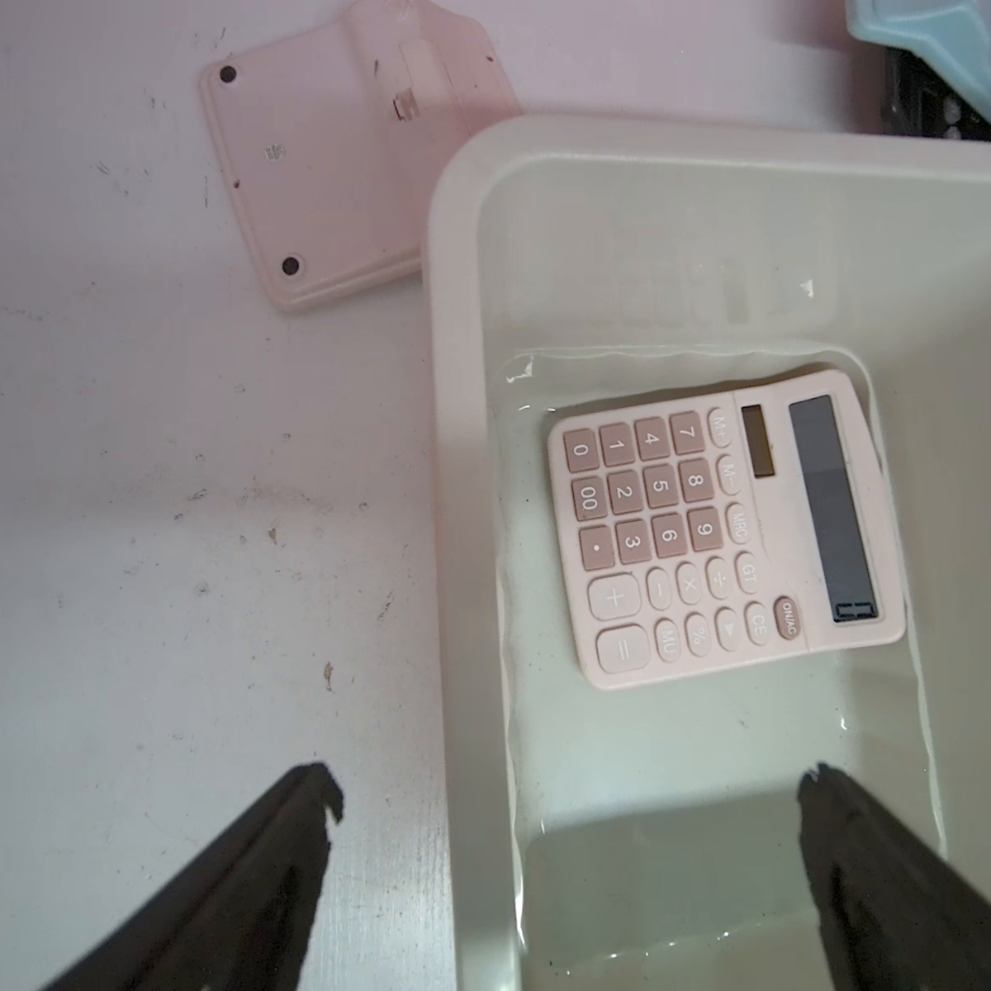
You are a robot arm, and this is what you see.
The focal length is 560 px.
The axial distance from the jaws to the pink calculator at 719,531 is 0.151 m.
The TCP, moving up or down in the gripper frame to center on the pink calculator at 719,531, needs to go 0.041 m down.
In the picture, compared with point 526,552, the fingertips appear lower.
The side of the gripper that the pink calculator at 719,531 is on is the right.
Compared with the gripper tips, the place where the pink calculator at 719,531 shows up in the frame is higher.
